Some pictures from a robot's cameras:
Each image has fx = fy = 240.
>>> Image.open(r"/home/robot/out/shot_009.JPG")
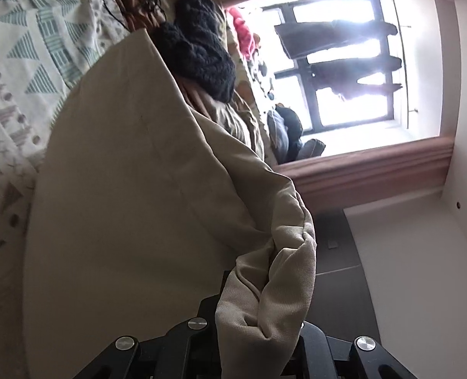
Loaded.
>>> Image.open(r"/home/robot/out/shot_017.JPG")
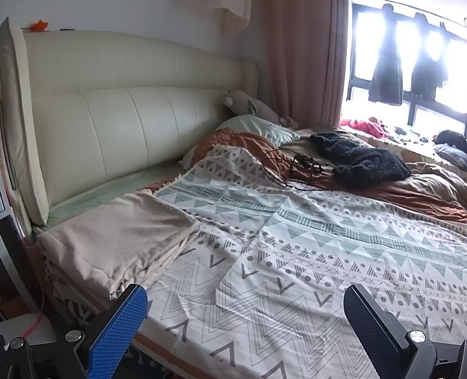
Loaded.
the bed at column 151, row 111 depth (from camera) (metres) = 0.94
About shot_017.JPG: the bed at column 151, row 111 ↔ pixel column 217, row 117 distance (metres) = 0.51
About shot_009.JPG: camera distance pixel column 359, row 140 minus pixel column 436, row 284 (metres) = 1.09
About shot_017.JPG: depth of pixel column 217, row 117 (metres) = 1.36
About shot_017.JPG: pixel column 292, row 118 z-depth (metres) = 1.76
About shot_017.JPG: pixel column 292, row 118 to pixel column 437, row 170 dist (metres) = 1.15
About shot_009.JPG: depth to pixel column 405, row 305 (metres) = 1.21
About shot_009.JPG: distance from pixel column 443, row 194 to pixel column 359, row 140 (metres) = 1.12
